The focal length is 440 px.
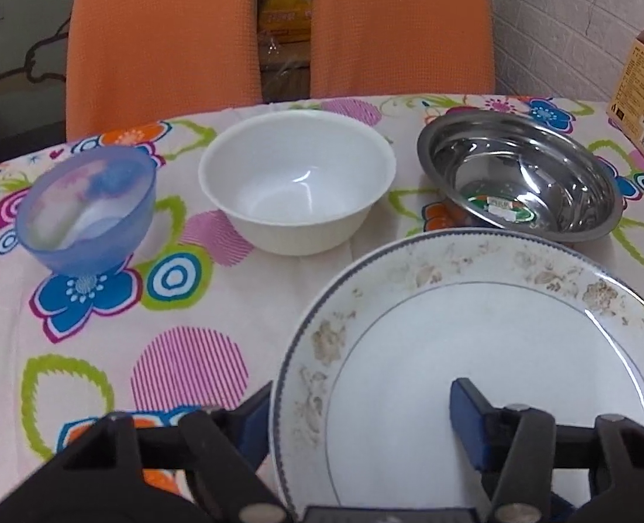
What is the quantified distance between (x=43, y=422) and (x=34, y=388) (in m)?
0.023

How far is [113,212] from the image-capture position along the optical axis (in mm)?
297

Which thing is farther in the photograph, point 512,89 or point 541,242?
point 512,89

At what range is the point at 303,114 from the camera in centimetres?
29.0

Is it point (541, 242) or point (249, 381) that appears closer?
point (541, 242)

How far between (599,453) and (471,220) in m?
0.186

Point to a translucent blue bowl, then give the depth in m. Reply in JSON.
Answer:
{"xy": [87, 209], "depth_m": 0.299}

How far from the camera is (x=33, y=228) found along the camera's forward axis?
9.44 inches

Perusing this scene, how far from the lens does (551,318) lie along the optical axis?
0.171 meters

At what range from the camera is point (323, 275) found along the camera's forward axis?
0.845 ft

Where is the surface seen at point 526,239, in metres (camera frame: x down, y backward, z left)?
(-0.010, -0.177, -0.090)

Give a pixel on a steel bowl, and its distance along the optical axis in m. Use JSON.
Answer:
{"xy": [520, 180], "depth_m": 0.299}

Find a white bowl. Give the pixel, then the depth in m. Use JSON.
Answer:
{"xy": [298, 180], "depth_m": 0.305}

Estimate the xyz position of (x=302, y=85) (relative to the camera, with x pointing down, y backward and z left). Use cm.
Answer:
(-43.0, -101.3, 6.0)

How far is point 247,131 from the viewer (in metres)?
0.281

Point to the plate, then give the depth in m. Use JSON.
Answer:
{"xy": [496, 339], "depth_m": 0.169}

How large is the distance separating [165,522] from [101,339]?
200 mm

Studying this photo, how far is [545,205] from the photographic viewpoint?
290 millimetres

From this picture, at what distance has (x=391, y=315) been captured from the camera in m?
0.171

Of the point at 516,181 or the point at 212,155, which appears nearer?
the point at 212,155

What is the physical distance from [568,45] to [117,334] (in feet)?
3.054
